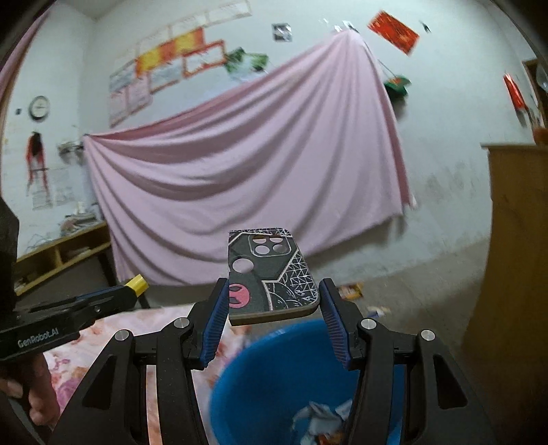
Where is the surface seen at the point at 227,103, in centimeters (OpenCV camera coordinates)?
(-22.0, -62.5, 91.1)

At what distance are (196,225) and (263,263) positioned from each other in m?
1.022

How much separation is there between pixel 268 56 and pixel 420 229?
131.6 cm

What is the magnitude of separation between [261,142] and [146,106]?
80.2cm

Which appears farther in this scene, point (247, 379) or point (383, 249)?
point (383, 249)

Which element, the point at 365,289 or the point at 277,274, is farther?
the point at 365,289

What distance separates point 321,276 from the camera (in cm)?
114.4

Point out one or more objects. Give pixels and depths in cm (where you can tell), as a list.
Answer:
- yellow cylinder [136,283]
- black patterned phone case [271,270]: 10.4 cm

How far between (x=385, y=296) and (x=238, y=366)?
0.943 meters

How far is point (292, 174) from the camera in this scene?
3.214ft

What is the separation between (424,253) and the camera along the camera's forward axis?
1.059m

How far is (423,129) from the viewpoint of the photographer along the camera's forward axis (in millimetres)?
884

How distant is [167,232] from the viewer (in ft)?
3.428

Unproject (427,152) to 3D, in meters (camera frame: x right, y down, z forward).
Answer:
(0.901, -0.439, 0.915)

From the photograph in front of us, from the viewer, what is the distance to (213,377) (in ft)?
0.836

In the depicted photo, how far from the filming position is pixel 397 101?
0.863 meters

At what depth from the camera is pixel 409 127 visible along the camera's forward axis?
0.893 m

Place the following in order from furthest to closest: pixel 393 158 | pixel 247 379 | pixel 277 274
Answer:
pixel 393 158
pixel 247 379
pixel 277 274
